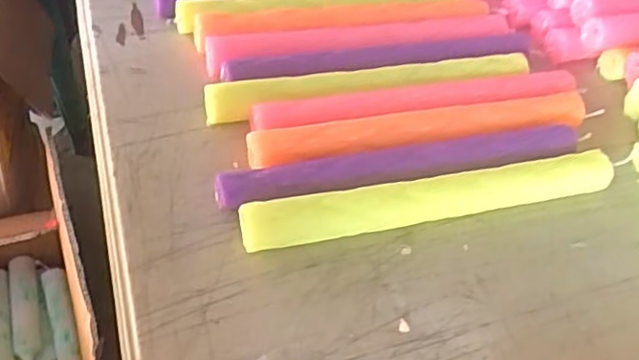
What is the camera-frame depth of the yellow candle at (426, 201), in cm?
32.2
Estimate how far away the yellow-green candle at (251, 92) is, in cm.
37.6
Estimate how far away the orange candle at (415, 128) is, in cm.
35.1
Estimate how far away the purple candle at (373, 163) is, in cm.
33.2
